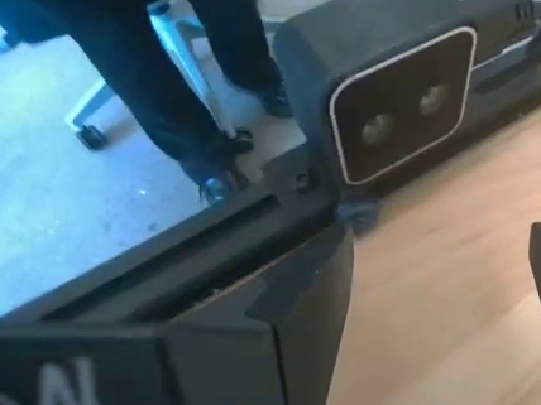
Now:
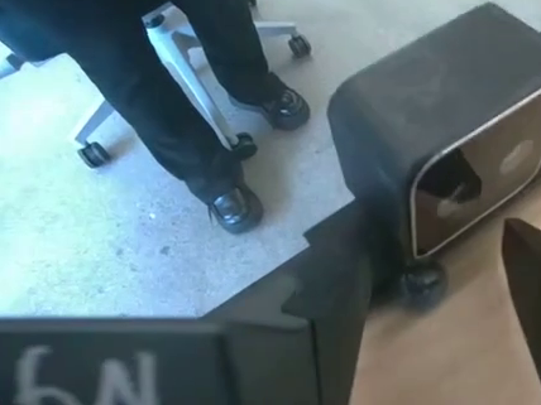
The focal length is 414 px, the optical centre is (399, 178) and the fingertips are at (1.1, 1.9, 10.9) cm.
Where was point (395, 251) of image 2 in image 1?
[333, 176]
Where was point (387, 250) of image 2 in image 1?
[329, 181]
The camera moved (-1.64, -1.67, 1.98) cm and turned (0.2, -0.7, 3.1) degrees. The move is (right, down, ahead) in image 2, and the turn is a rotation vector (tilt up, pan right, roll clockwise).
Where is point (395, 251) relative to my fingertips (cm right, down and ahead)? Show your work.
Match in image 1: (333, 176)
Lens distortion: small
With the camera's turn undone = (333, 176) rotated by (-0.2, 0.7, -3.1) degrees = (338, 181)
Disparity in y = 181 − 251 = -70 px
Pixels from centre = 181 − 178 = 3 px
Depth = (focal length × move down − pixels from centre × move ahead) ÷ disparity = (414 × (-1.67) − 3 × 1.98) ÷ (-70) = (-691.38 − 5.94) ÷ (-70) = -697.32 ÷ (-70) = 10.0 cm
Right of the camera = (x − centre x) × depth ÷ focal length = (395 − 399) × 10.0 ÷ 414 = -0.1 cm
Down from the camera = (y − centre y) × depth ÷ focal length = (251 − 178) × 10.0 ÷ 414 = 1.8 cm
From the fingertips = (right, down, depth) − fingertips = (-0.1, 1.8, 10.0) − (1.1, 1.9, 10.9) = (-1.2, -0.1, -0.9) cm
Would closing now pinch that exact spot? yes
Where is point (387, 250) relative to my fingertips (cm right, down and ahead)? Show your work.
Match in image 1: (329, 181)
Lens distortion: small
With the camera's turn undone = (329, 181) rotated by (-0.2, 0.7, -3.1) degrees = (334, 186)
Disparity in y = 186 − 250 = -64 px
Pixels from centre = 186 − 178 = 8 px
Depth = (focal length × move down − pixels from centre × move ahead) ÷ disparity = (414 × (-1.67) − 8 × 1.98) ÷ (-64) = (-691.38 − 15.84) ÷ (-64) = -707.22 ÷ (-64) = 11.1 cm
Right of the camera = (x − centre x) × depth ÷ focal length = (387 − 399) × 11.1 ÷ 414 = -0.3 cm
Down from the camera = (y − centre y) × depth ÷ focal length = (250 − 178) × 11.1 ÷ 414 = 1.9 cm
From the fingertips = (right, down, depth) − fingertips = (-0.3, 1.9, 11.1) − (1.1, 1.9, 10.9) = (-1.4, 0.0, 0.2) cm
Would closing now pinch that exact spot? yes
